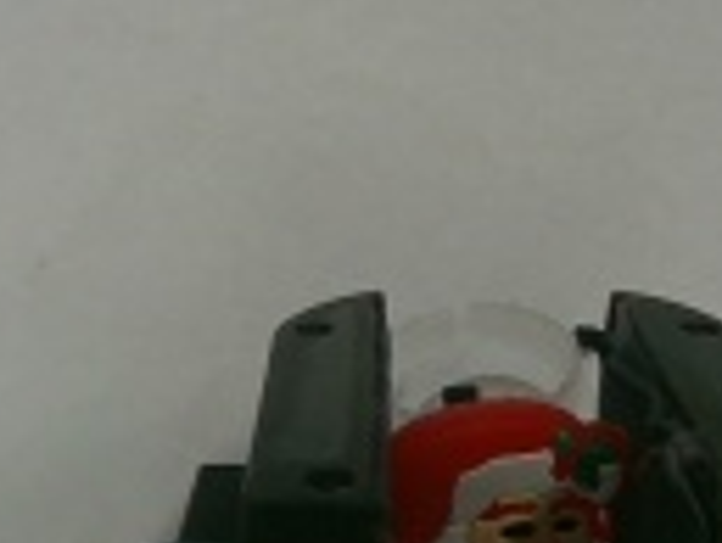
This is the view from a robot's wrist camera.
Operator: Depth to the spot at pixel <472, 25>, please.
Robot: 16 cm
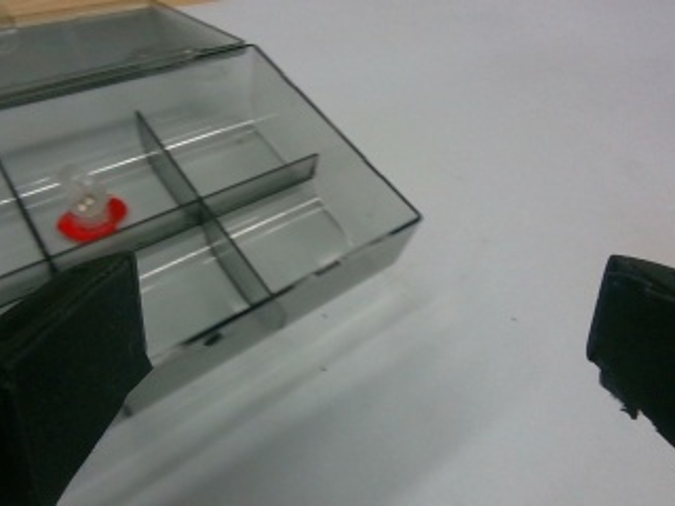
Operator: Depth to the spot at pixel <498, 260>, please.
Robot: 23 cm
